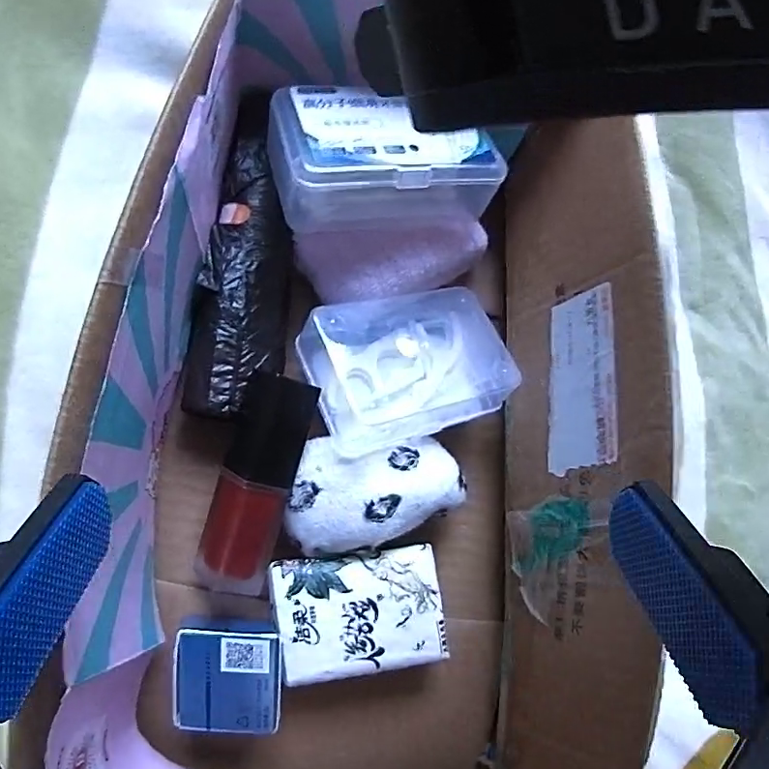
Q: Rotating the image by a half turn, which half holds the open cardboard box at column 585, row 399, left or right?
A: left
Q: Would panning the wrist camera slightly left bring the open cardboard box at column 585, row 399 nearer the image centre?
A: no
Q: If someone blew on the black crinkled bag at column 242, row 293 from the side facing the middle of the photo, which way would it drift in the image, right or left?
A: left
